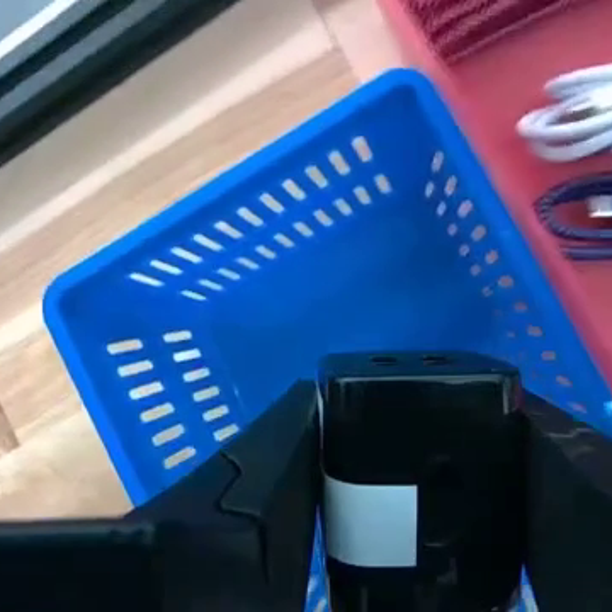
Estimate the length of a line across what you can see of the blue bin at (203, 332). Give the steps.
Real size ≈ 12.0 cm
Edges: (121, 478), (529, 250)
Size in pixels = √((529 - 121)² + (478 - 250)²) = 467 px
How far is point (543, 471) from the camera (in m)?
0.078
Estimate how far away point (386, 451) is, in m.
0.080
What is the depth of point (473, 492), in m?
0.081
